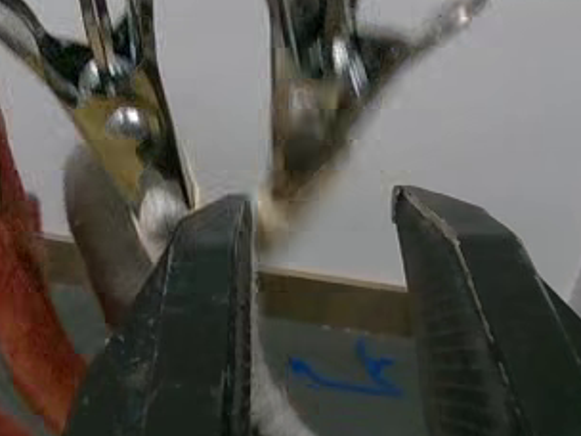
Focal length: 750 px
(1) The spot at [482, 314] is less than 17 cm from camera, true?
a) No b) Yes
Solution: b
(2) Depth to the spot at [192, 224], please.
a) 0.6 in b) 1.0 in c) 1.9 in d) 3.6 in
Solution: d
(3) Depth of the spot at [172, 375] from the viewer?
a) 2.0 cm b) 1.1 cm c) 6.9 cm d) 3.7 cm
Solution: c
